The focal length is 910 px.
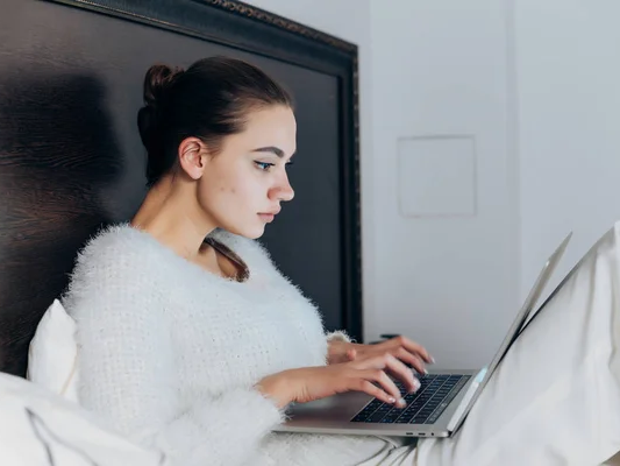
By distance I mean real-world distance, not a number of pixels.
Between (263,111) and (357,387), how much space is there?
532 millimetres

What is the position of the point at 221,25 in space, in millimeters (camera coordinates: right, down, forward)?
(-201, -471, 2059)

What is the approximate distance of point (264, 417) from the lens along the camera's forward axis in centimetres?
136

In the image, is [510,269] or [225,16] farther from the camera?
[510,269]

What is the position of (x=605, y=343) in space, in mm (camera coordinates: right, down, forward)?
(468, 174, 1434)

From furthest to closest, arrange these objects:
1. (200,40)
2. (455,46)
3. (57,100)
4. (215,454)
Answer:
1. (455,46)
2. (200,40)
3. (57,100)
4. (215,454)

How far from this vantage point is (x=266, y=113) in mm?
1615

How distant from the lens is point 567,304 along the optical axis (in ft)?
4.86

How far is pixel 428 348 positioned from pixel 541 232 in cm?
56

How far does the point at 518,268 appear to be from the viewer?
10.4ft

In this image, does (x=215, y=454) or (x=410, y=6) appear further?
(x=410, y=6)

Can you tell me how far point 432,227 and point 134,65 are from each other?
1614 millimetres

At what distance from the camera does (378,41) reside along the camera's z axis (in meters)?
3.14

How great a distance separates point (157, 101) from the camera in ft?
5.43

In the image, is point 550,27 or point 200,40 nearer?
point 200,40

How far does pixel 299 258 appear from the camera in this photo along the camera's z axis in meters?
2.42

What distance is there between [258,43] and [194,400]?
1.06 m

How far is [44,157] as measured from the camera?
1.51 m

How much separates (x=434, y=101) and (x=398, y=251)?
53 centimetres

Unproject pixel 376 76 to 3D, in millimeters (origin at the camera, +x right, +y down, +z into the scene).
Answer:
(231, -545, 3159)

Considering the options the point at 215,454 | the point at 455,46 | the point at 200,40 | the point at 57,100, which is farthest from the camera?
the point at 455,46

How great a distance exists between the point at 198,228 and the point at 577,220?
184 cm

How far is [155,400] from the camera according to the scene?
1300 millimetres
